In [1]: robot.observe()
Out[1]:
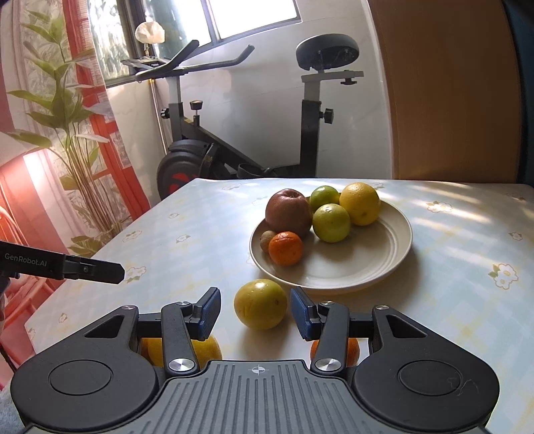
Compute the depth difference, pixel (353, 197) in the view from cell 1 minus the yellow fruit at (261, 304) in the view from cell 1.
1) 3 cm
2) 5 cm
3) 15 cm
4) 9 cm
4
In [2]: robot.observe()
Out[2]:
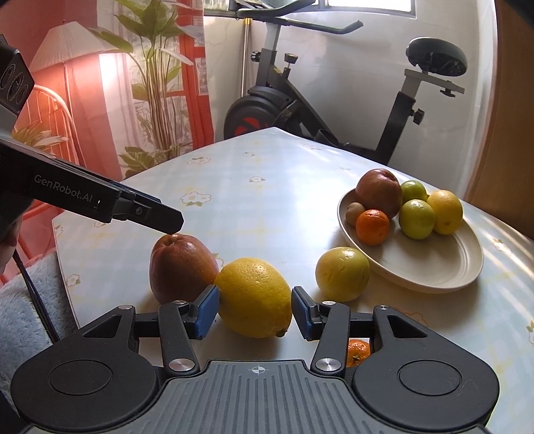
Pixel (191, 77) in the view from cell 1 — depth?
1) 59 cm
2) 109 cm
2
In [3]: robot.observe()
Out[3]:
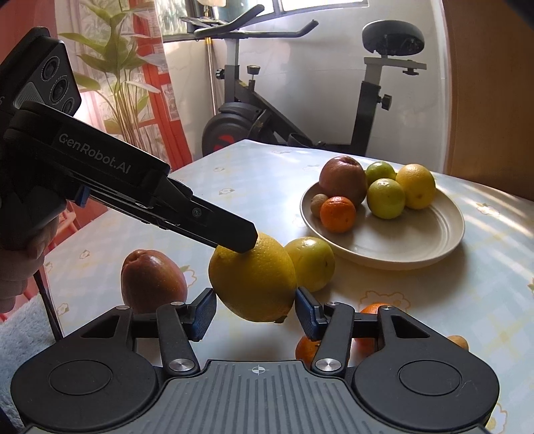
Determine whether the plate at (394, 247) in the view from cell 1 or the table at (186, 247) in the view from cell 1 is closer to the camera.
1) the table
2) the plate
2
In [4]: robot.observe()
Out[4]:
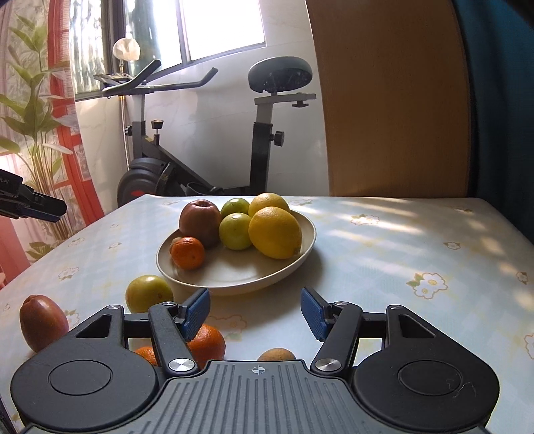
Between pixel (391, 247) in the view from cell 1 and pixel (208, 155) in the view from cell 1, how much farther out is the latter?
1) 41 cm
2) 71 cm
2
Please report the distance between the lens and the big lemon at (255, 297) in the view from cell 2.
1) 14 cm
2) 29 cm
1
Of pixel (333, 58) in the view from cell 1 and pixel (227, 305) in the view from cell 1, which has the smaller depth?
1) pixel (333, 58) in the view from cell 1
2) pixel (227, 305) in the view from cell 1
2
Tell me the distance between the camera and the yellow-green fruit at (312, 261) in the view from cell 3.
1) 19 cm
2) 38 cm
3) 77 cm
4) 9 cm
1
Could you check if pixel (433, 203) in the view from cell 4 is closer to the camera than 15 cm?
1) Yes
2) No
2
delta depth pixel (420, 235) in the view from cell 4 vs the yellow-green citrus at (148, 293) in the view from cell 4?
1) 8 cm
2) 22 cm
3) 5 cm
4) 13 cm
1
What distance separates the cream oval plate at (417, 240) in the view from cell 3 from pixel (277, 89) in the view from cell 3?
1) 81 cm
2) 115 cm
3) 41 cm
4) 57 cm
2
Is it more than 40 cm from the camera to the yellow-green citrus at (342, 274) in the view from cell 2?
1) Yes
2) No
2
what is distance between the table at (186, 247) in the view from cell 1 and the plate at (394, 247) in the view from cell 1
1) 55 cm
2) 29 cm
2
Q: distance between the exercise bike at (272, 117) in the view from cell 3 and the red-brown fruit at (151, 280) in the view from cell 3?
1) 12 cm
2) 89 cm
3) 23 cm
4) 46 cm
2
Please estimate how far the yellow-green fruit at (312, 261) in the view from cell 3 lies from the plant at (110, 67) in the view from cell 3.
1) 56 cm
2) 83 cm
2
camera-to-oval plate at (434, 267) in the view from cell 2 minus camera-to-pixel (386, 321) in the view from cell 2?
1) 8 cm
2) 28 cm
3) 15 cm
3
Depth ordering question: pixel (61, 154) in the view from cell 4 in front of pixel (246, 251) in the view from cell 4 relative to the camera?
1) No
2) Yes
1
